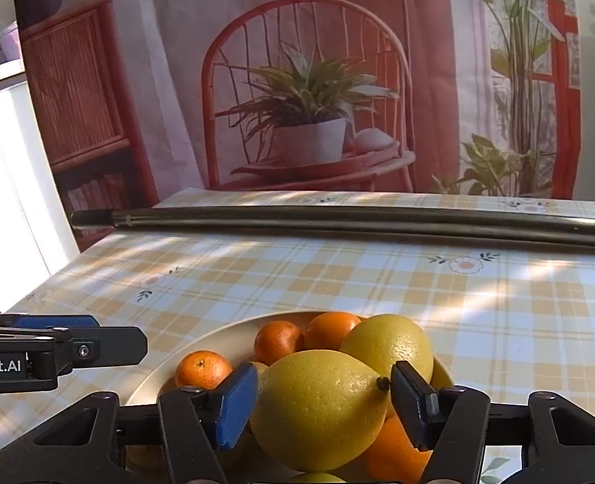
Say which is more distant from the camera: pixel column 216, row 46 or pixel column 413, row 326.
pixel column 216, row 46
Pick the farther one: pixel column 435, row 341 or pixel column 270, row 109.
pixel column 270, row 109
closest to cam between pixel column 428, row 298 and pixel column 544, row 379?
pixel column 544, row 379
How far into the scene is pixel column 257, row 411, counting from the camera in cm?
13.1
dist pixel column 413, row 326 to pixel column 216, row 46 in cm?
65.2
